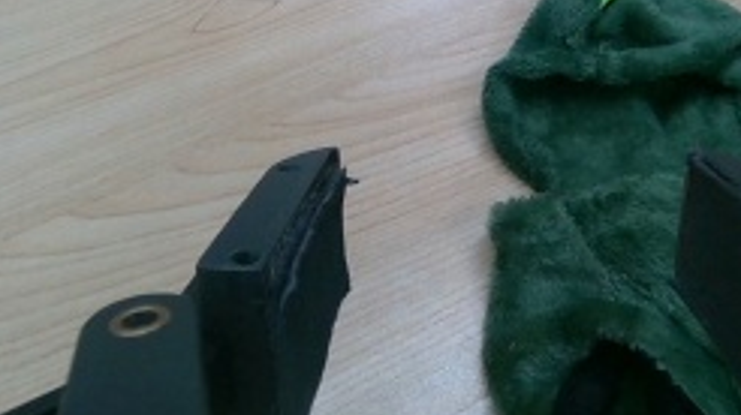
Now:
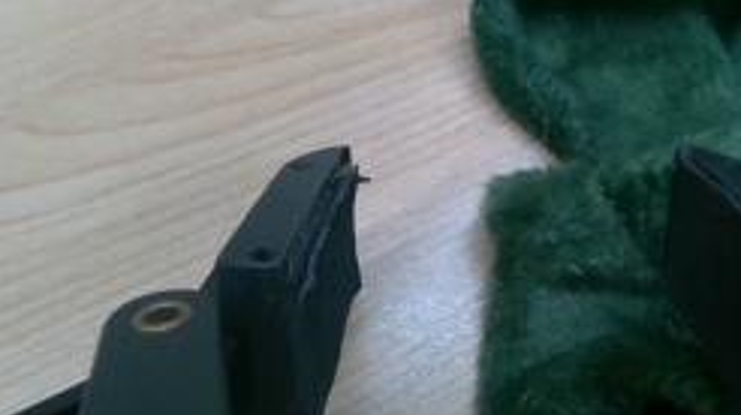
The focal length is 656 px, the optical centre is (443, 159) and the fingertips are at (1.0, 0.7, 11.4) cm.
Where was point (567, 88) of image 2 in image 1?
[548, 149]
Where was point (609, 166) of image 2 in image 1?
[571, 194]
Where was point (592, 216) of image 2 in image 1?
[559, 226]
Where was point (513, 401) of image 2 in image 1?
[506, 347]
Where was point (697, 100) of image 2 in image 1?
[638, 158]
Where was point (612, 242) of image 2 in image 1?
[573, 243]
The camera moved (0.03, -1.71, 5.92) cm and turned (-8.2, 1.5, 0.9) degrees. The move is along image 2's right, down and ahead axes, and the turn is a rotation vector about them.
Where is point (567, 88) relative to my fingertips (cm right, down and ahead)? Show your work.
In image 1: (548, 149)
Lens distortion: small
With the camera's turn undone = (548, 149) rotated by (8.2, -1.5, -0.9) degrees = (531, 53)
Shift in x = 531 - 567 = -36 px
Pixels from centre = 531 - 443 = 88 px
Depth = (focal length * move right - pixels from centre * move ahead) / shift = (656 * 0.03 - 88 * 5.92) / (-36) = (19.68 - 520.96) / (-36) = -501.28 / (-36) = 13.9 cm
Right of the camera = (x - centre x) * depth / focal length = (567 - 443) * 13.9 / 656 = 2.6 cm
Down from the camera = (y - centre y) * depth / focal length = (88 - 159) * 13.9 / 656 = -1.5 cm
Offset = (right, down, depth) - fingertips = (2.6, -1.5, 13.9) - (1.0, 0.7, 11.4) = (1.6, -2.2, 2.5) cm
If I closed now, would that point be between the fingertips? no
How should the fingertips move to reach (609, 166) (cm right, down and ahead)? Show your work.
In image 1: (571, 194)
Lens distortion: small
With the camera's turn undone = (571, 194) rotated by (8.2, -1.5, -0.9) degrees = (553, 98)
Shift in y = 98 - 166 = -68 px
Pixels from centre = 98 - 159 = -61 px
Depth = (focal length * move down - pixels from centre * move ahead) / shift = (656 * (-1.71) - (-61) * 5.92) / (-68) = (-1121.76 - (-361.12)) / (-68) = -760.64 / (-68) = 11.2 cm
Right of the camera = (x - centre x) * depth / focal length = (609 - 443) * 11.2 / 656 = 2.8 cm
Down from the camera = (y - centre y) * depth / focal length = (166 - 159) * 11.2 / 656 = 0.1 cm
Offset = (right, down, depth) - fingertips = (2.8, 0.1, 11.2) - (1.0, 0.7, 11.4) = (1.8, -0.6, -0.2) cm
If I closed now, would that point be between the fingertips? yes
